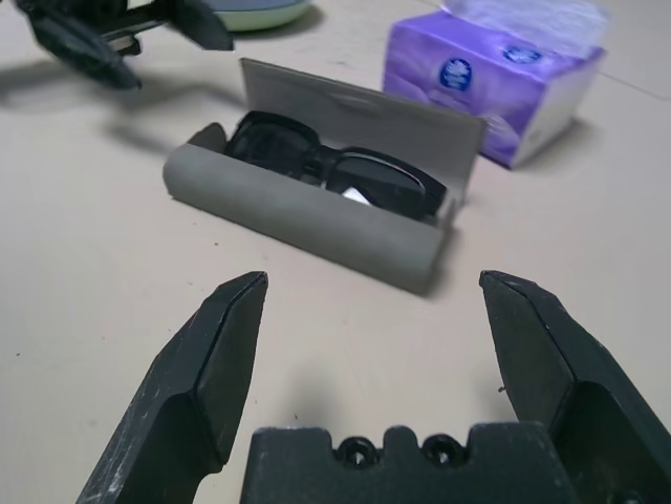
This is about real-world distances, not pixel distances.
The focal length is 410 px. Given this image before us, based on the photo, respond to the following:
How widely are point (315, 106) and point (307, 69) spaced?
15.0cm

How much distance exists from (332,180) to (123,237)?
11.3cm

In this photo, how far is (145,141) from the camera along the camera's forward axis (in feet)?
0.905

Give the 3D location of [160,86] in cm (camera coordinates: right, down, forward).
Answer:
(-13.8, -13.5, 33.6)

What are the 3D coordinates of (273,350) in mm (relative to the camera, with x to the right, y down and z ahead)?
(-23, 40, 170)

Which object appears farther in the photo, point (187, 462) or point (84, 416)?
point (84, 416)

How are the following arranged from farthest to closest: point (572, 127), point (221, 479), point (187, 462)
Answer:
1. point (572, 127)
2. point (221, 479)
3. point (187, 462)

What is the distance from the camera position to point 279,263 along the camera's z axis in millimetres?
205

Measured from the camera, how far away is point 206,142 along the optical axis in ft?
0.793

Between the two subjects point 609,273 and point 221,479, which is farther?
point 609,273

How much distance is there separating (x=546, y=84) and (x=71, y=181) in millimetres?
281

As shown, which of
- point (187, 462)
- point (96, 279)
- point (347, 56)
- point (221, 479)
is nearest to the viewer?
point (187, 462)

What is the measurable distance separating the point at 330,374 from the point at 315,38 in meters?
0.389

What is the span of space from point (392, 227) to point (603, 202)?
160mm

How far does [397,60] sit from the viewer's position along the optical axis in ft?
0.973

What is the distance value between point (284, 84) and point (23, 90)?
0.725 ft

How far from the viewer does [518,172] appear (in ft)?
0.901

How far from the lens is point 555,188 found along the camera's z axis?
0.265 m

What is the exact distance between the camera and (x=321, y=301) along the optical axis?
189 millimetres

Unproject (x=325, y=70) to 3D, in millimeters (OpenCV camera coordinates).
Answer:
(-4, -166, 378)

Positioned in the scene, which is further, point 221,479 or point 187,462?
point 221,479

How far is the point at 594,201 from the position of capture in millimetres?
257

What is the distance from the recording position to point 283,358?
0.549ft
